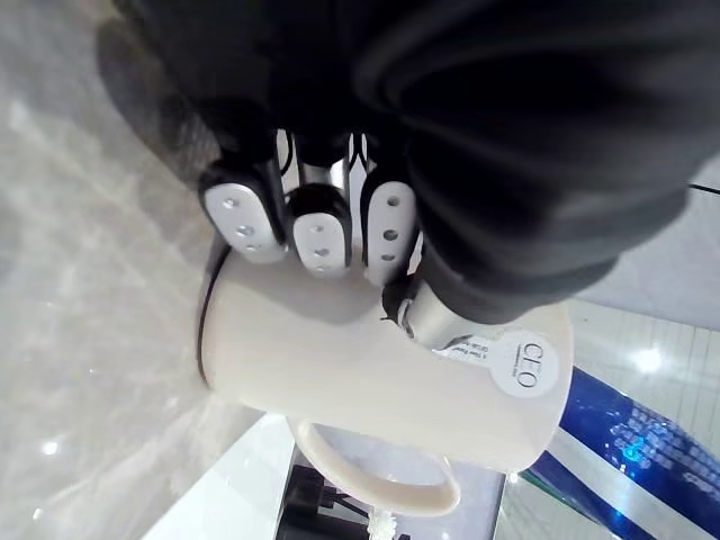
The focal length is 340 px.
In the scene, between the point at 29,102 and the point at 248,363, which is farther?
the point at 248,363

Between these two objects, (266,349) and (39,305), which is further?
(266,349)

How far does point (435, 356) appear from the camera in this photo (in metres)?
0.13

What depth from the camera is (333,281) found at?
0.447 feet

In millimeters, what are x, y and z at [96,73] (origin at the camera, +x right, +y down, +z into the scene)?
(-61, -46, 75)

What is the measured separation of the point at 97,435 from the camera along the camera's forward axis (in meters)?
0.10

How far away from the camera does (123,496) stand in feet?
0.40

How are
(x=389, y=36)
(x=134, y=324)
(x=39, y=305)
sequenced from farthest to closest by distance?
(x=134, y=324) → (x=39, y=305) → (x=389, y=36)

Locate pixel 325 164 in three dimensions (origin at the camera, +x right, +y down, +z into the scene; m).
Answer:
(-0.013, -0.035, 0.101)

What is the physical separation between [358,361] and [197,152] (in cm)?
9.4

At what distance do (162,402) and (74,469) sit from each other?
0.03m

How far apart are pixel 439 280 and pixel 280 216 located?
0.05 meters

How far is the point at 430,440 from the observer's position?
0.435 ft

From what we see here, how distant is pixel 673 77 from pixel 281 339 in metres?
0.13

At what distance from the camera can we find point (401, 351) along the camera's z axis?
131 millimetres

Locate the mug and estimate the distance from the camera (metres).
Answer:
(371,377), 0.134 metres

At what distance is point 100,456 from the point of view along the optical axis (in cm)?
10.5

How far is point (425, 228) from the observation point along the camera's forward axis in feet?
0.25
